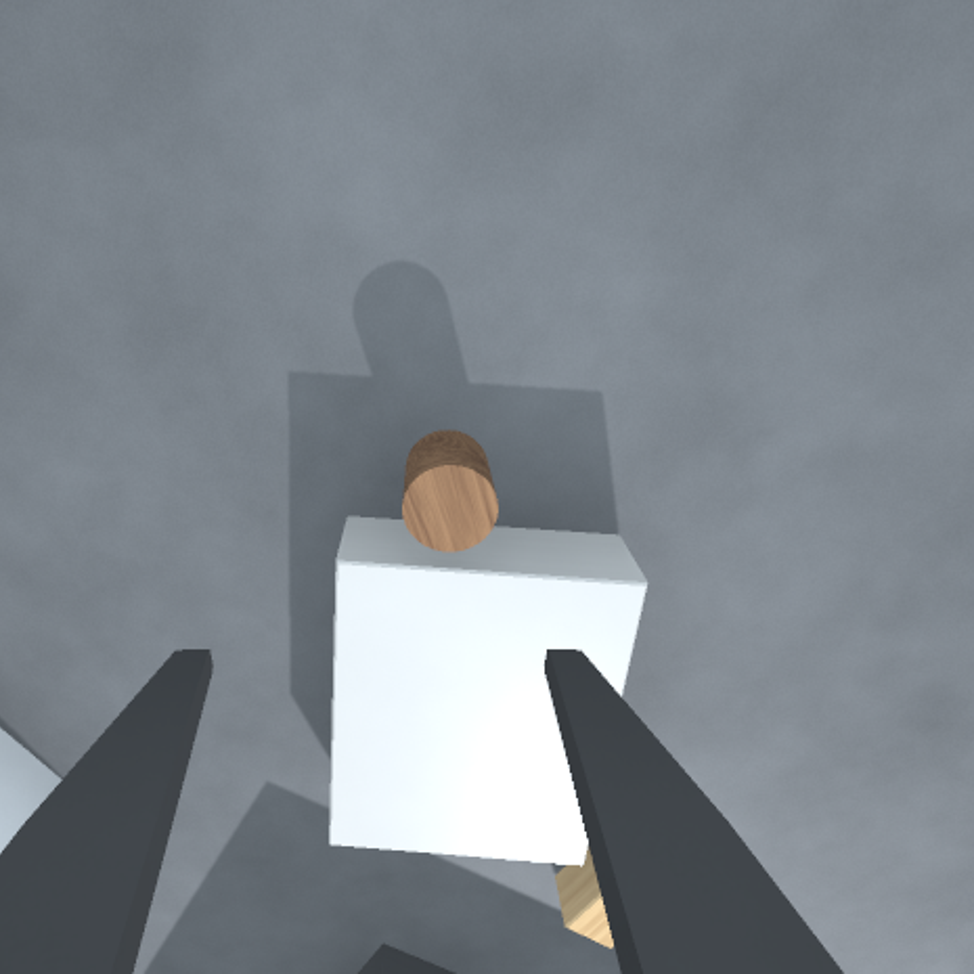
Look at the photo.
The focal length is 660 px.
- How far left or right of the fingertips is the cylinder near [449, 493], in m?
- right by 0.020 m
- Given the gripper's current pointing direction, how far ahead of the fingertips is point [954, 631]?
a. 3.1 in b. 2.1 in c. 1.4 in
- a.
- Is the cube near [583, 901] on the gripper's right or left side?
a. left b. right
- b.
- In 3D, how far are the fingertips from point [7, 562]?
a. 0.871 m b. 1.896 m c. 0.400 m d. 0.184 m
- d.
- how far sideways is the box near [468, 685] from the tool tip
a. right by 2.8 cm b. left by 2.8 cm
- a.
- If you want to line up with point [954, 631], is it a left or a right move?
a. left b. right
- b.
